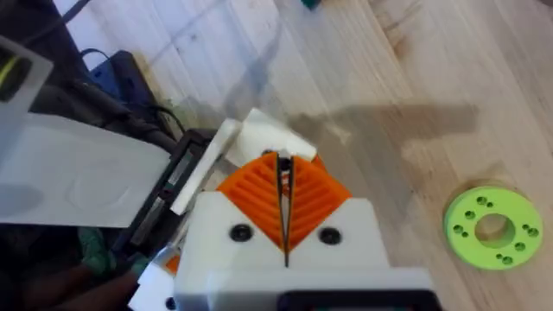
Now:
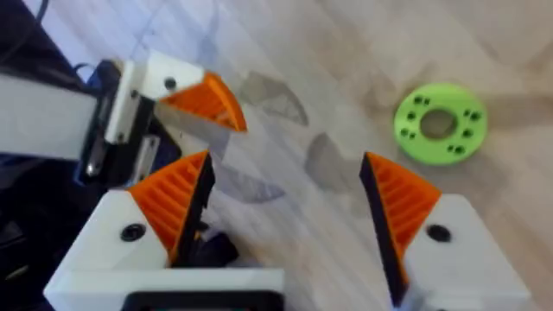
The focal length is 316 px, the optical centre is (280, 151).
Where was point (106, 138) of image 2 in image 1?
[173, 208]
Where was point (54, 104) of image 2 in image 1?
[127, 167]
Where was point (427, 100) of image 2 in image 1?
[490, 204]
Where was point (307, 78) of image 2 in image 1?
[365, 141]
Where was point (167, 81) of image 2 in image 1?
[265, 152]
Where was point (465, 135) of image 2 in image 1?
[517, 246]
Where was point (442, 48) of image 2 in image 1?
[513, 153]
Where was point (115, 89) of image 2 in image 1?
[198, 151]
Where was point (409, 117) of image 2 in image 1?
[467, 214]
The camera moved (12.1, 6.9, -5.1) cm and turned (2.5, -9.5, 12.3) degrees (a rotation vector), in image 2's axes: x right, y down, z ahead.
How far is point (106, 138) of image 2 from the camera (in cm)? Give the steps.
Same point in image 1: (173, 208)
Lens distortion: small
Corrected for the turn = (173, 208) rotated by (-2.5, 9.5, -12.3) degrees = (243, 235)
Parallax in x = 243 - 106 = 137 px
Pixels from centre = 243 - 280 = -37 px
Depth = (focal length * move right - pixels from centre * move ahead) / parallax = (316 * 12.1 - (-37) * (-5.1)) / 137 = (3823.6 - 188.7) / 137 = 3634.9 / 137 = 26.5 cm
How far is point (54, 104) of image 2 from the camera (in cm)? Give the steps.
Same point in image 1: (127, 167)
Lens distortion: small
Corrected for the turn = (127, 167) rotated by (-2.5, 9.5, -12.3) degrees = (194, 204)
Parallax in x = 194 - 54 = 140 px
Pixels from centre = 194 - 280 = -86 px
Depth = (focal length * move right - pixels from centre * move ahead) / parallax = (316 * 12.1 - (-86) * (-5.1)) / 140 = (3823.6 - 438.6) / 140 = 3385 / 140 = 24.2 cm
